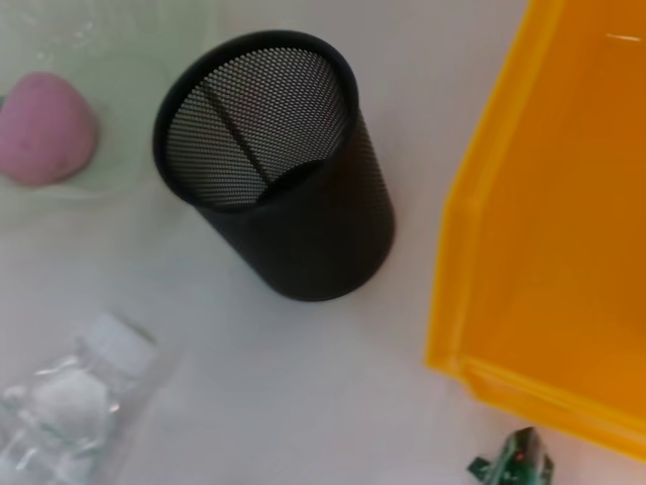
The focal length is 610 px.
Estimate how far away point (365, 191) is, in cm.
25.5
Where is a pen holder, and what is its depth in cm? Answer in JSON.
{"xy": [294, 193], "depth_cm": 21.6}
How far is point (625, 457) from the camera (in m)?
0.242
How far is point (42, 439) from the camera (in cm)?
31.0
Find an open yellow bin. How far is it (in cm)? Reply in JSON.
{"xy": [565, 202], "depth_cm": 29.3}
